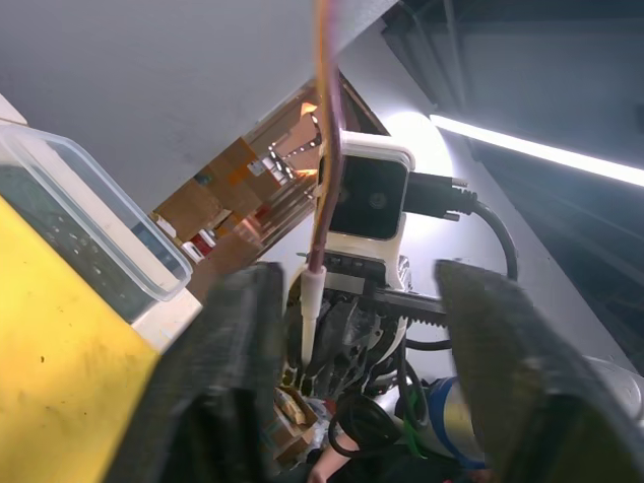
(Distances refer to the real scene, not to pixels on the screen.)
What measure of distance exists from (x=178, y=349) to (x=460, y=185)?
152 millimetres

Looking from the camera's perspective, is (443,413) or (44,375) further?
(443,413)

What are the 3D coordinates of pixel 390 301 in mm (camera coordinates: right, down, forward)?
(30, 27, 175)

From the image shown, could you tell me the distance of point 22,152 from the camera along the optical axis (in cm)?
32.2

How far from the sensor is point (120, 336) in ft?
0.976

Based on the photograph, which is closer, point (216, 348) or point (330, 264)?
point (216, 348)

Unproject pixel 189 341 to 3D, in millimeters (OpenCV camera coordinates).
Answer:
(-22, 17, 66)

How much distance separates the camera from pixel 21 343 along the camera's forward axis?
219 mm

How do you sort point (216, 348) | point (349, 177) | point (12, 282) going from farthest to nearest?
point (12, 282) → point (349, 177) → point (216, 348)

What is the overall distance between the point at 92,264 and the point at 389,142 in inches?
10.86

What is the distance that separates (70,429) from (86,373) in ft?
0.140

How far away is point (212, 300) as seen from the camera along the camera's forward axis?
7.6 cm

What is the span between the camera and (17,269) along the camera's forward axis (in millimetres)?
259

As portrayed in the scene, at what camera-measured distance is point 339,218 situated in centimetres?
18.5

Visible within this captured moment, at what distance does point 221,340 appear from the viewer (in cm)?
6.5

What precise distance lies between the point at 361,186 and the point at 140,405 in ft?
0.452

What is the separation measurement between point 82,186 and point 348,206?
29.4 cm

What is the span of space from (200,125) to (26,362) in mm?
764

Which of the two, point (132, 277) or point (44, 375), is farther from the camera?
point (132, 277)

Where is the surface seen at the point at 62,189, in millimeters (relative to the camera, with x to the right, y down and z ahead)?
(-217, -44, 333)

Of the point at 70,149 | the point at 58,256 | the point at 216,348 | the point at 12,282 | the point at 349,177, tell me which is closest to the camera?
the point at 216,348

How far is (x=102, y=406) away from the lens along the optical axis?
232 millimetres

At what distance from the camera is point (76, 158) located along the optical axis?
39.5 centimetres
